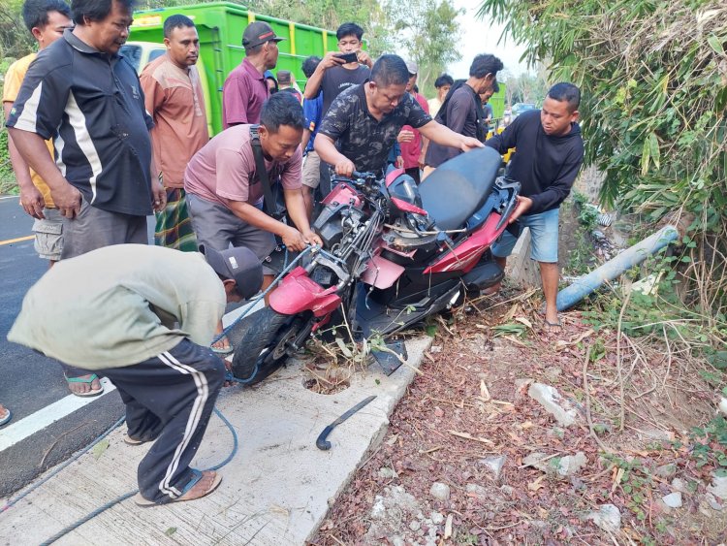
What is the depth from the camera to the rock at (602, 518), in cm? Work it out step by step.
Opposite edges: (587, 517), (621, 517)
True size across the line of sight: about 14.5 cm
Size in pixels = 621 - 587 = 34 px
Focal length: about 510 px
Distance = focal length * true size / size in pixels = 510 * 14.5 / 34 = 217.5 cm
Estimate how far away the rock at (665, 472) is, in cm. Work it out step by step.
Opposite edges: (653, 472), (677, 468)
True size across the line of sight: about 11.4 cm
Size in pixels = sqrt((677 - 653)^2 + (472 - 468)^2) = 24 px
Distance = focal length * true size / size in pixels = 510 * 11.4 / 24 = 242.2 cm
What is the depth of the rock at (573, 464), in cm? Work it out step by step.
Opposite edges: (556, 470), (587, 460)
True size across the line of sight: about 15.9 cm
Size in pixels = sqrt((587 - 556)^2 + (470 - 460)^2) = 33 px
Distance = focal length * true size / size in pixels = 510 * 15.9 / 33 = 245.7 cm
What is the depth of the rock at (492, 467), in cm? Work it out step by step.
Opposite edges: (481, 459), (498, 477)
True size across the line of sight: about 12.0 cm
Size in pixels = sqrt((498 - 481)^2 + (477 - 459)^2) = 25 px
Distance = focal length * true size / size in pixels = 510 * 12.0 / 25 = 244.8 cm
